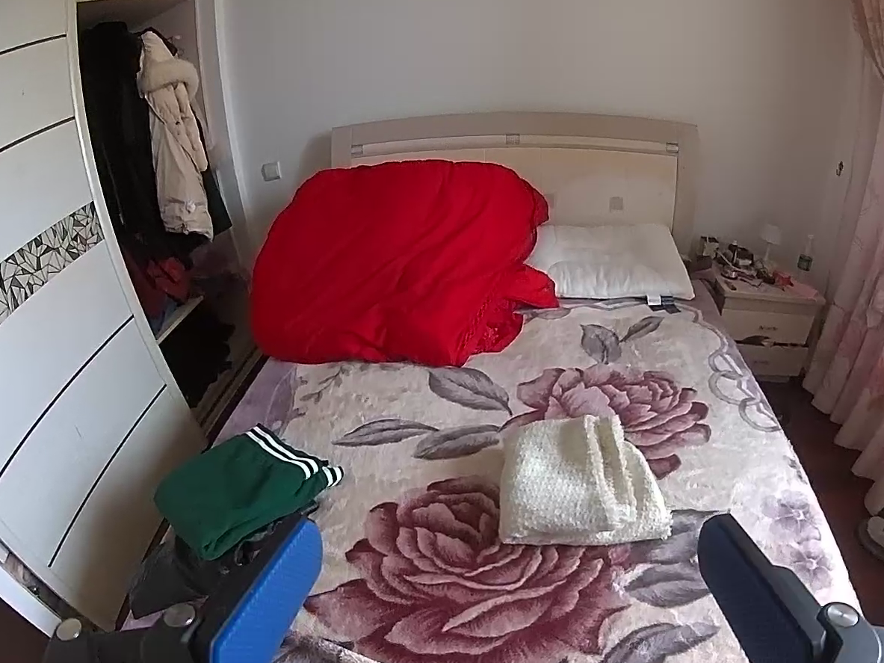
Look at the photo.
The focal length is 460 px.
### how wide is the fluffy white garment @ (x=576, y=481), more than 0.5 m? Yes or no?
No.

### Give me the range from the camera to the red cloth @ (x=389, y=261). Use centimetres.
Roughly 119.0 cm.

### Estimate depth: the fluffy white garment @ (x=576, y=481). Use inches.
Looks like 32.2 in.

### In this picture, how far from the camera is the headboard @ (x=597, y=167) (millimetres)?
Somewhere near 1519 mm.

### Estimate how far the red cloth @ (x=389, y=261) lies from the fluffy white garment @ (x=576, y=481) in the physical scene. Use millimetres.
About 773 mm apart.

